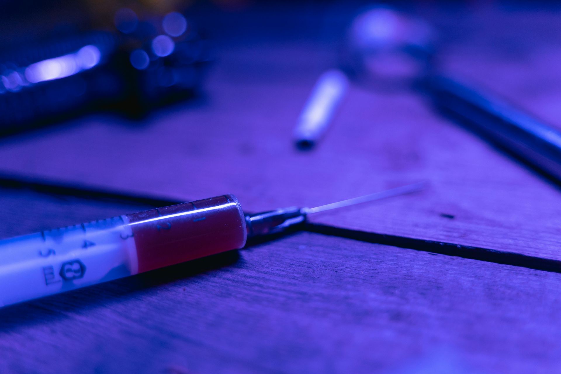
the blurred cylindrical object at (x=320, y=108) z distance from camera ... 14.4 centimetres
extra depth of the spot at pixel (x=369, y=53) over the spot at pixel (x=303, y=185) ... 5.8 centimetres
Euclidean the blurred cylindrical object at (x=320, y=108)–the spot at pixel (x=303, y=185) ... 3.8 centimetres
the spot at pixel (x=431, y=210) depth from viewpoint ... 10.3 centimetres
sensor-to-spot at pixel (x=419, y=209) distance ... 10.3 centimetres
